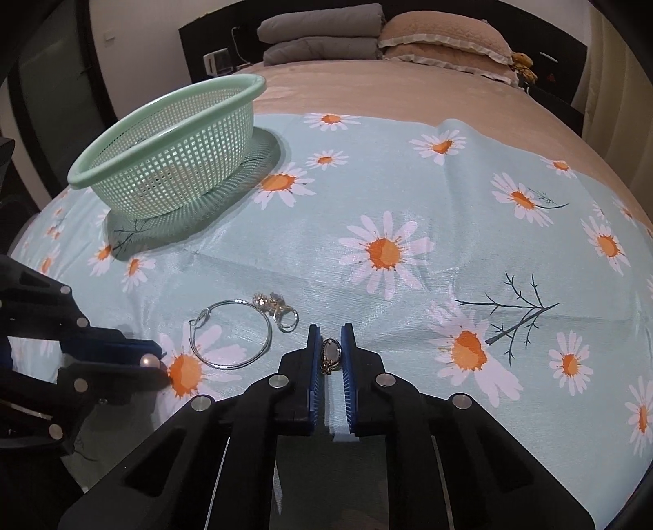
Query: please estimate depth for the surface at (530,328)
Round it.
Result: The surface at (530,328) sits about 10 centimetres away.
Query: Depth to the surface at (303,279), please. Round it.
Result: Looks like 14 centimetres.
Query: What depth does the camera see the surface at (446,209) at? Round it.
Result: I'd say 15 centimetres.
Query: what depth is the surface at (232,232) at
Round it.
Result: The depth is 16 centimetres.
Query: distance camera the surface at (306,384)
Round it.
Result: About 8 centimetres.
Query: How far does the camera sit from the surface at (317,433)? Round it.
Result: Roughly 9 centimetres.
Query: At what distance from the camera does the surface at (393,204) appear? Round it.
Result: Close to 16 centimetres.
